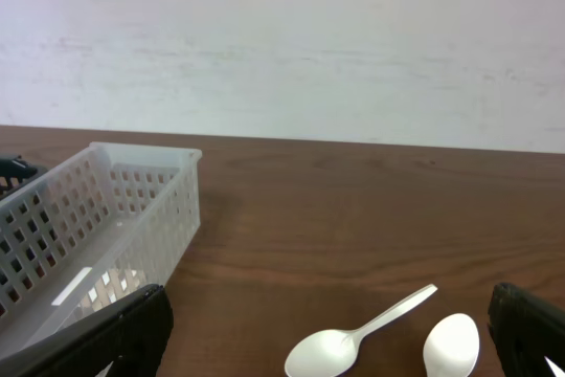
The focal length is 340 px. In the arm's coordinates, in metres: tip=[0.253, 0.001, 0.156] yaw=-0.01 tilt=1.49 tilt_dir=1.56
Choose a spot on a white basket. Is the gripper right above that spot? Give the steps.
White basket: at (107, 226)
Spot straight below the gripper: below the picture
Error right in the picture ≈ -0.239 m
Error up in the picture ≈ 0.243 m
Picture right, in the arm's axes = (cos(yaw), sin(yaw)) = (cos(-0.01), sin(-0.01)) = (1.000, -0.010)
Picture up, in the arm's axes = (-sin(yaw), cos(yaw)) = (0.010, 1.000)
Move = error right × picture right + error up × picture up = -0.239 × (1.000, -0.010) + 0.243 × (0.010, 1.000) = (-0.237, 0.245) m
New position = tip + move = (0.253, 0.001) + (-0.237, 0.245) = (0.016, 0.246) m
Length of the move = √((-0.237)² + 0.245²) = 0.341 m
Lined up (within 0.02 m)? 0.341 ≥ 0.02, so no
